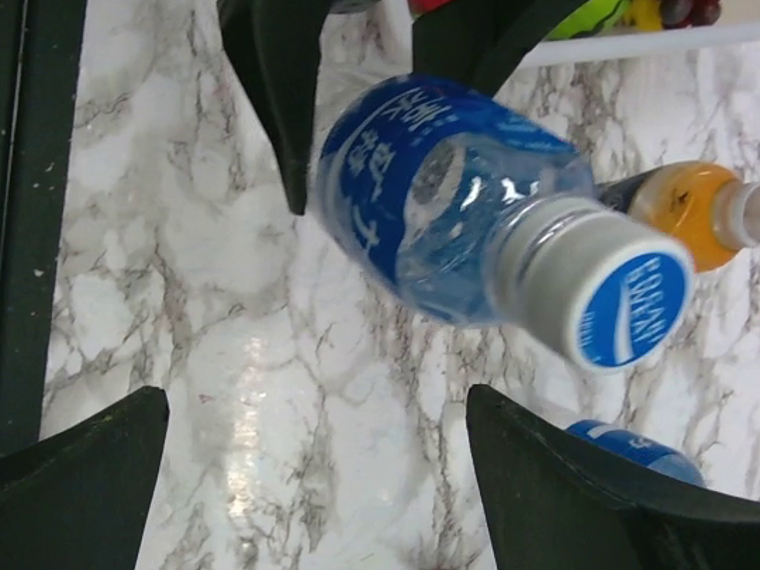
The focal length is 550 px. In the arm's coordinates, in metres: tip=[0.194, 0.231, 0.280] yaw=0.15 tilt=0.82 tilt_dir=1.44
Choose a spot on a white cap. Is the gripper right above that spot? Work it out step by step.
White cap: at (597, 283)
Going straight down, the gripper lands at: (226, 319)
Error right in the picture ≈ 0.038 m
Error up in the picture ≈ 0.031 m
Picture right, in the arm's axes = (cos(yaw), sin(yaw)) = (cos(0.15), sin(0.15)) = (0.989, 0.149)
Picture up, in the arm's axes = (-sin(yaw), cos(yaw)) = (-0.149, 0.989)
Move = error right × picture right + error up × picture up = 0.038 × (0.989, 0.149) + 0.031 × (-0.149, 0.989) = (0.033, 0.036) m
Goal = tip + move = (0.194, 0.231) + (0.033, 0.036) = (0.227, 0.267) m
Length of the move = √(0.033² + 0.036²) = 0.049 m
Lined up (within 0.02 m)? 0.049 ≥ 0.02, so no
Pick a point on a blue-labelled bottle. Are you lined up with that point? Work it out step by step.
Blue-labelled bottle: at (469, 210)
Going straight down, the gripper lands at: (226, 319)
Error right in the picture ≈ 0.030 m
Error up in the picture ≈ 0.047 m
Picture right, in the arm's axes = (cos(yaw), sin(yaw)) = (cos(0.15), sin(0.15)) = (0.989, 0.149)
Picture up, in the arm's axes = (-sin(yaw), cos(yaw)) = (-0.149, 0.989)
Move = error right × picture right + error up × picture up = 0.030 × (0.989, 0.149) + 0.047 × (-0.149, 0.989) = (0.023, 0.051) m
Goal = tip + move = (0.194, 0.231) + (0.023, 0.051) = (0.217, 0.282) m
Length of the move = √(0.023² + 0.051²) = 0.056 m
Lined up (within 0.02 m)? 0.056 ≥ 0.02, so no
